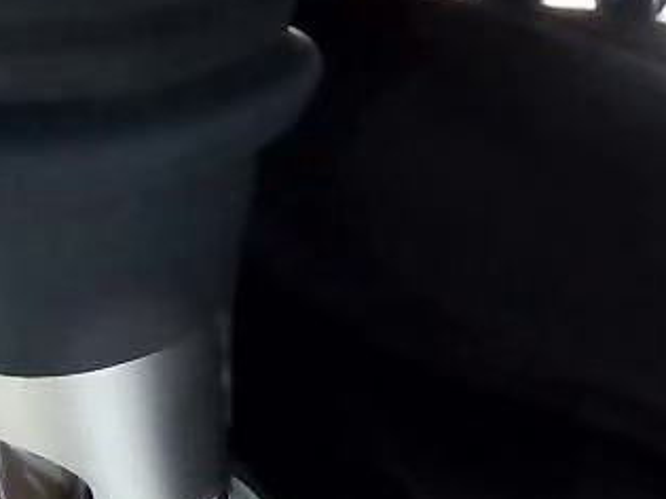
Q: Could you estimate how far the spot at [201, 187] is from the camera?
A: about 0.063m
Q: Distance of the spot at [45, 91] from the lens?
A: about 0.056m
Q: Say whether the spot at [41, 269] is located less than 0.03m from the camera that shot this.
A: no
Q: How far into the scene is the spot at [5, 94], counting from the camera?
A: about 0.056m
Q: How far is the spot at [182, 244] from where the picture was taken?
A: about 0.065m
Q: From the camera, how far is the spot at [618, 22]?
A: about 0.117m
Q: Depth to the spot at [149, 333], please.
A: about 0.068m
